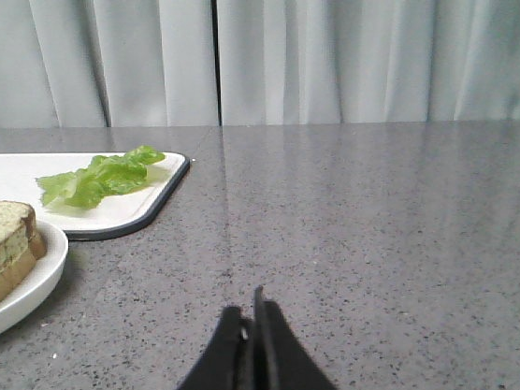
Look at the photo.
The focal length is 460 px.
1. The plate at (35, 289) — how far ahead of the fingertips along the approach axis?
approximately 5.8 inches
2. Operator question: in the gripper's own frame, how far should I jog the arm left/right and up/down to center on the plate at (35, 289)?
5.1 inches to the left, then 2.8 inches down
